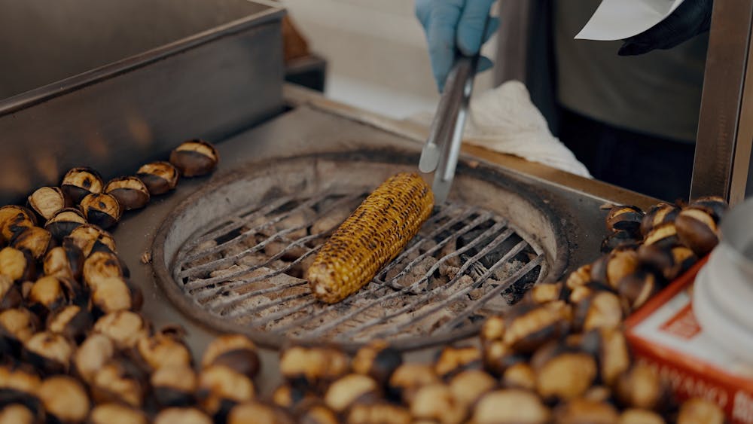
Question: 50 mm wide hole, the roasted chestnut at (x=536, y=324) pass or not
(a) No
(b) Yes
Answer: (b) Yes

Question: 60 mm wide hole, the burnt chestnut at (x=563, y=371) pass or not
(a) No
(b) Yes
Answer: (b) Yes

Question: Tell me the actual length of the metal rim of grill.
(a) 338 mm
(b) 212 mm
(c) 858 mm
(d) 538 mm
Answer: (a) 338 mm

Question: how long is the roasted chestnut at (x=536, y=324) actually, not in the image
(a) 104 mm
(b) 221 mm
(c) 23 mm
(d) 49 mm
Answer: (d) 49 mm

